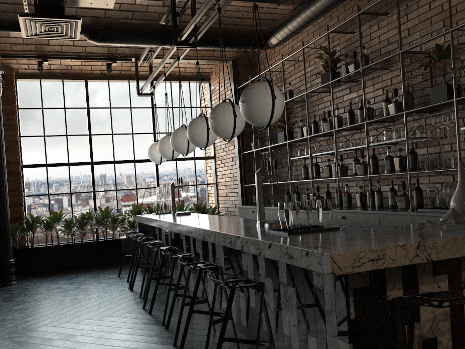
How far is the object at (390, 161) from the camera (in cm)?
464.6
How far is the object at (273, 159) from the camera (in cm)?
696.5
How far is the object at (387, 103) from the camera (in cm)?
462.7
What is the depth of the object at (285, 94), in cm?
663.7
